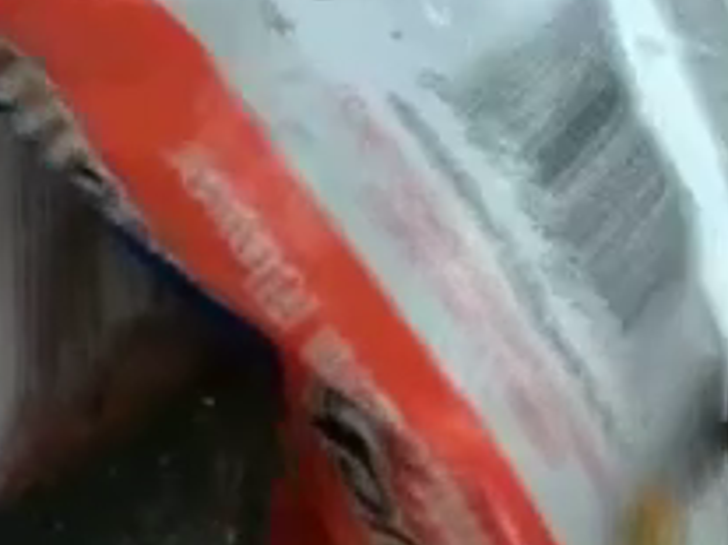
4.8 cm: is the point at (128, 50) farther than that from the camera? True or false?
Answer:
True.
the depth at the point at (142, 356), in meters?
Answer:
0.124 m.
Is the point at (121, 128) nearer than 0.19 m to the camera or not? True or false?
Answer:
True.
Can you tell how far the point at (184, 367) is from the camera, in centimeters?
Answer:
12.7 cm.
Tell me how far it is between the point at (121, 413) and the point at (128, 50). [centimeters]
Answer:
5.0 cm.
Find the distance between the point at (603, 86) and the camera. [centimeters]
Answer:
9.9 cm.
